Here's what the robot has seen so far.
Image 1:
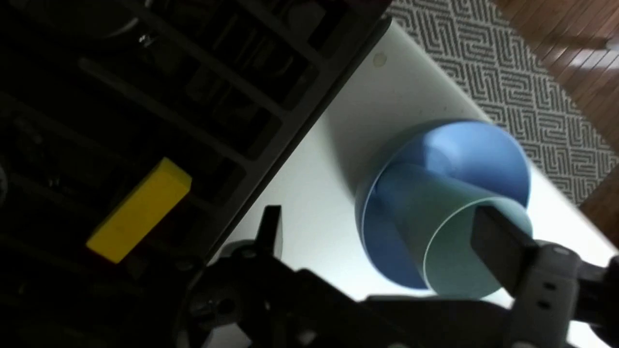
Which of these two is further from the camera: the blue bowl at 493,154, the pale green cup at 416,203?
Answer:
The blue bowl.
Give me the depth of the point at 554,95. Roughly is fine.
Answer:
143 cm.
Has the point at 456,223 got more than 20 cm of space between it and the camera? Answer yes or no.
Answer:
Yes.
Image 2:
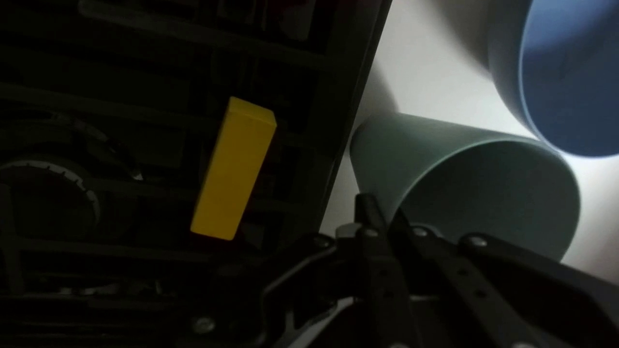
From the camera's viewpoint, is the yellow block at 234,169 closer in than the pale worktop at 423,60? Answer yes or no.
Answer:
Yes.
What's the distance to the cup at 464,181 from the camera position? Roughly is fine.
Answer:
21 cm.
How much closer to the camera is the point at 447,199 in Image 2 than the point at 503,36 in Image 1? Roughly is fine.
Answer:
108 cm.
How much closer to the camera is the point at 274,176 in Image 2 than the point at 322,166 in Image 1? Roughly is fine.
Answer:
9 cm.
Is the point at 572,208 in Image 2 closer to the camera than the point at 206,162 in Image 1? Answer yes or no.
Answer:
Yes.
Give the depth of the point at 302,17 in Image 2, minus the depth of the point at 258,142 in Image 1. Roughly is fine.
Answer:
-7 cm.
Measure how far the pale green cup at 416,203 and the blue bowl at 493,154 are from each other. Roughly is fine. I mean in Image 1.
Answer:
11 cm.
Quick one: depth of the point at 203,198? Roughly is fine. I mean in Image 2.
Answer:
20 cm.
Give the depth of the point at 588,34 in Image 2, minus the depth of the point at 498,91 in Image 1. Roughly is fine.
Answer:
-111 cm.
